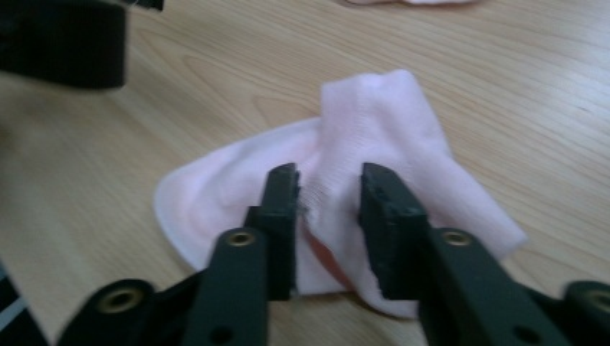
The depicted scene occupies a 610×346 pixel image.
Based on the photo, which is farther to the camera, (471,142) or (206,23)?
(206,23)

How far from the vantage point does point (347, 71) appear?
0.165m

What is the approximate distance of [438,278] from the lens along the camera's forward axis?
0.061m

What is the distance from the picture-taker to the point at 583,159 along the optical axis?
4.97 inches

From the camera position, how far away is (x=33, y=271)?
124 mm

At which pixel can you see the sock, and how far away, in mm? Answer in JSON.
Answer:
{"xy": [374, 144], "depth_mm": 98}

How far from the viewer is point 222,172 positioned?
0.115 metres

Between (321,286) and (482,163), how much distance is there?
0.083 m

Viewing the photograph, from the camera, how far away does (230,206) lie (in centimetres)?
10.0

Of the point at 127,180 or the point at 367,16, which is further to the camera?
the point at 367,16

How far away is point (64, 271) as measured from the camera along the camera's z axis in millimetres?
123

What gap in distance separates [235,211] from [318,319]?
46mm

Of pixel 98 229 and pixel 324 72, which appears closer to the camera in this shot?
pixel 98 229

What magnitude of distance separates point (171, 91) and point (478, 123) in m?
0.155

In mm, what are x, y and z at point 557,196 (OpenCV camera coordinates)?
(97, 9, 119)

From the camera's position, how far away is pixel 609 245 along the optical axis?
108 millimetres

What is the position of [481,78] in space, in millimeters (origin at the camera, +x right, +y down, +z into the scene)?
(87, -46, 154)

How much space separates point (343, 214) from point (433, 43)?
128 mm
